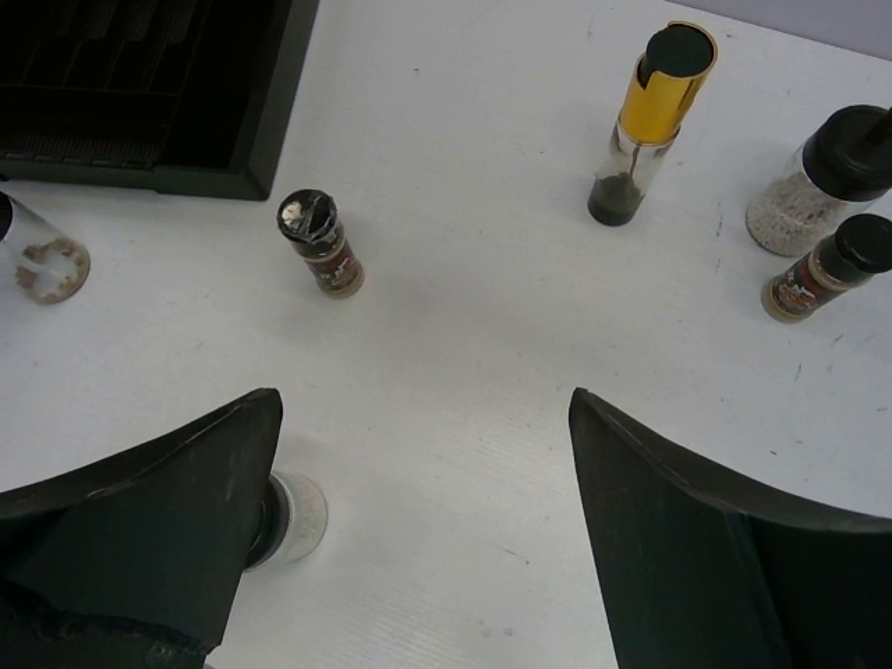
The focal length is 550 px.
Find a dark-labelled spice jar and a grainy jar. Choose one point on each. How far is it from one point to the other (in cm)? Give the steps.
Dark-labelled spice jar: pixel (846, 258), depth: about 34.4 cm
Grainy jar: pixel (48, 264), depth: about 45.3 cm
Gap in the image plane: about 59.0 cm
Depth gap = 45.3 - 34.4 = 10.9 cm
Straight-line distance = sqrt(gap in the image plane^2 + depth gap^2) = sqrt(59.0^2 + 10.9^2) = 60.0 cm
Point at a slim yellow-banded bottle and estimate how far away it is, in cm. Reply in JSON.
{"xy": [671, 73], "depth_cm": 30.9}
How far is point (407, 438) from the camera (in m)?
0.424
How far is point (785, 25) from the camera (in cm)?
51.6
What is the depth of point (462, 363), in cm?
44.0
